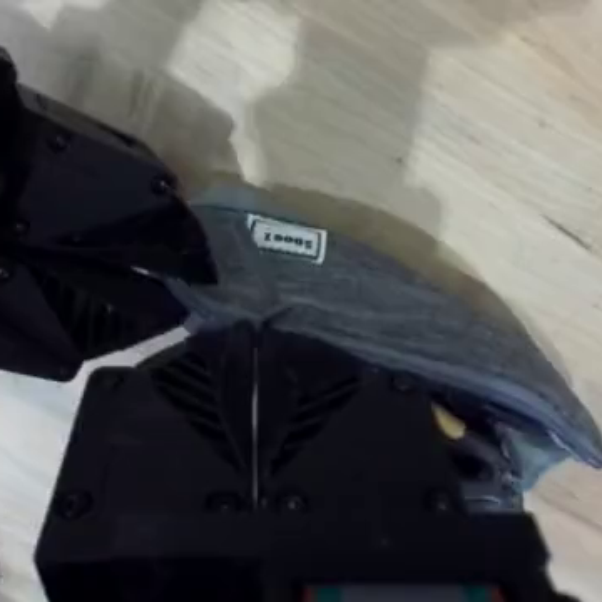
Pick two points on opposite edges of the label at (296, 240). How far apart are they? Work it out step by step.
Real size ~ 3.4 cm
Edge pixels: (250, 230), (325, 247)
Size in the image = sqrt((325 - 250)**2 + (247 - 230)**2) = 77 px
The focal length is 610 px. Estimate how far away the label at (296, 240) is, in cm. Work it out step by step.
Distance = focal length * real size / size in the image = 610 * 3.4 / 77 = 26.9 cm
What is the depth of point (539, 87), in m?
0.280
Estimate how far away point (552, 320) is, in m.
0.322
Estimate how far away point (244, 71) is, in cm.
28.7
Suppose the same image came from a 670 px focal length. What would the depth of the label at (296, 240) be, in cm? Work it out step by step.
Distance = focal length * real size / size in the image = 670 * 3.4 / 77 = 29.6 cm
